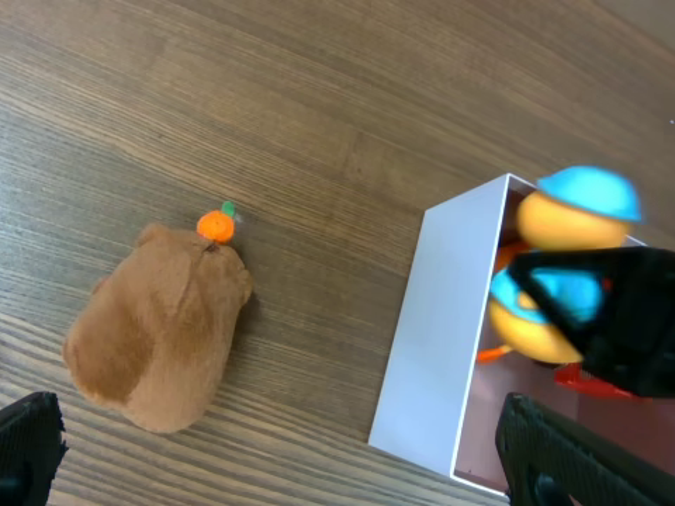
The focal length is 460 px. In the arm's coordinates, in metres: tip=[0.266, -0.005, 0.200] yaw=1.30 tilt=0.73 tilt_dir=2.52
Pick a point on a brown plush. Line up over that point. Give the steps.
Brown plush: pixel (148, 342)
Where the gripper would land: (195, 378)
Offset right in the image ≈ -0.023 m
Offset up in the image ≈ 0.017 m
Image right, in the arm's axes = (cos(yaw), sin(yaw)) = (cos(1.30), sin(1.30)) = (0.267, 0.964)
Image up, in the arm's axes = (-sin(yaw), cos(yaw)) = (-0.964, 0.267)
Move = offset right * image right + offset up * image up = -0.023 * (0.267, 0.964) + 0.017 * (-0.964, 0.267) = (-0.023, -0.018) m
Goal = tip + move = (0.266, -0.005) + (-0.023, -0.018) = (0.243, -0.023) m
Distance to move = sqrt((-0.023)^2 + (-0.018)^2) = 0.029 m
Lined up already (within 0.02 m)? 0.029 >= 0.02, so no
